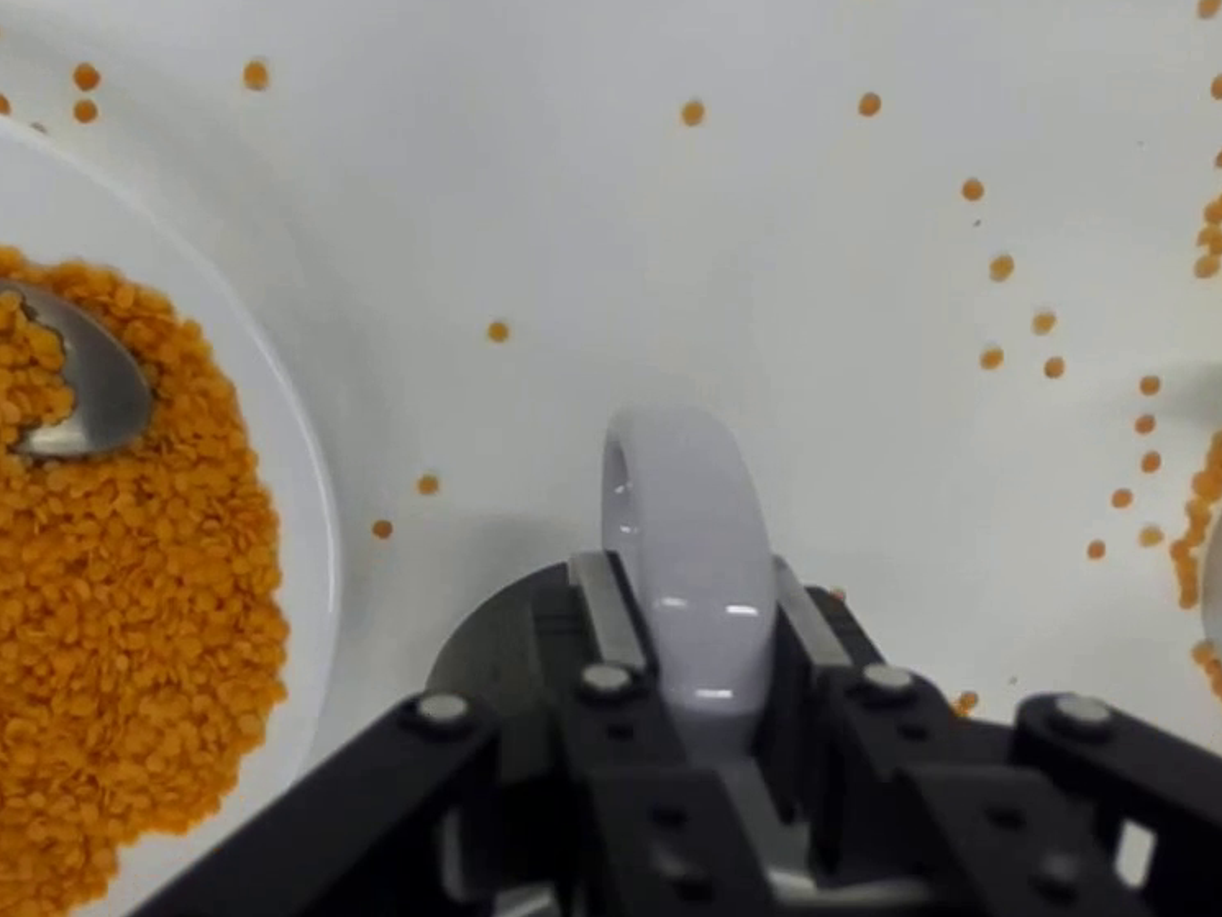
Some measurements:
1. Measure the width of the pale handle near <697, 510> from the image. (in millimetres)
Somewhere near 20 mm.
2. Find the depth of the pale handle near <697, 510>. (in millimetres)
Roughly 154 mm from the viewpoint.
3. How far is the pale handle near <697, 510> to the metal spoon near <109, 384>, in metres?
Looks like 0.12 m.
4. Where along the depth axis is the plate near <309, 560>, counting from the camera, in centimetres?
23 cm from the camera.
